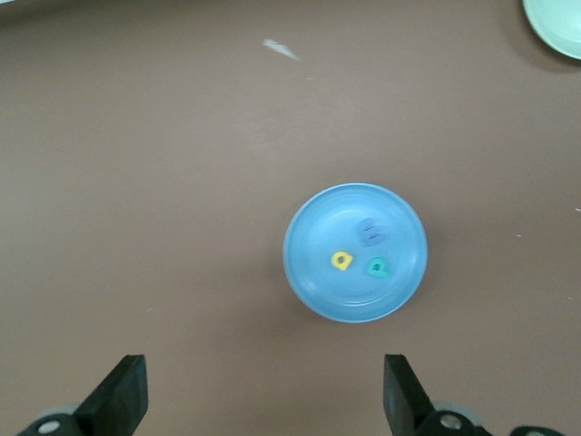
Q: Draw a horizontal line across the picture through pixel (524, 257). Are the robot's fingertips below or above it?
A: below
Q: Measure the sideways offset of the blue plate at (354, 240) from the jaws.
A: 9.9 cm to the right
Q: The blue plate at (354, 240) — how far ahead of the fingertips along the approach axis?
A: 41.3 cm
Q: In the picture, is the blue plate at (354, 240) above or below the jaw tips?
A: above
